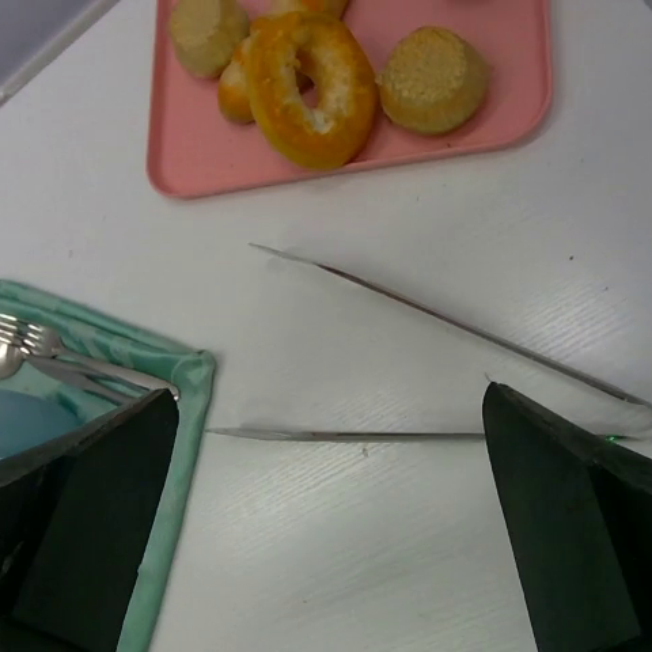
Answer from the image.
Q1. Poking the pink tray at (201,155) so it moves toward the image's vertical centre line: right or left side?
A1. left

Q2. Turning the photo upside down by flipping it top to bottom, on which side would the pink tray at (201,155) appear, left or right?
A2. left

